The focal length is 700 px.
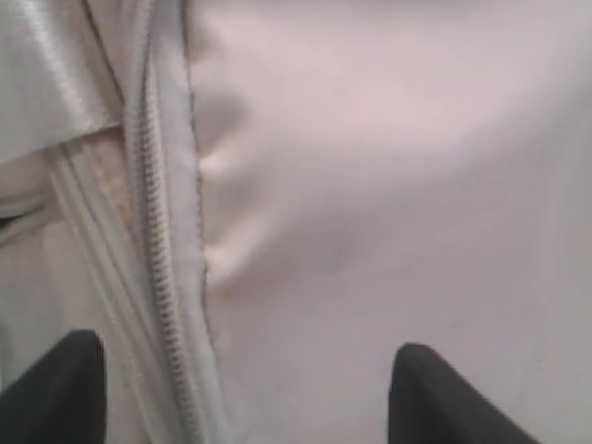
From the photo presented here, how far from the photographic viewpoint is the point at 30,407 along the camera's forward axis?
88 mm

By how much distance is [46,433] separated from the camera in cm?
8.6

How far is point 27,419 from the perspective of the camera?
85 millimetres

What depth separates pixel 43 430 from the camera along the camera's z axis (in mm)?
85

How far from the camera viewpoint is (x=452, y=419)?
0.094 metres

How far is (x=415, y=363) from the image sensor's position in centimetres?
11.0

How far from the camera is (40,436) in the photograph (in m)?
0.084

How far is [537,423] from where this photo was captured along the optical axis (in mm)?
298

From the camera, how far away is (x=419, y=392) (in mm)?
105
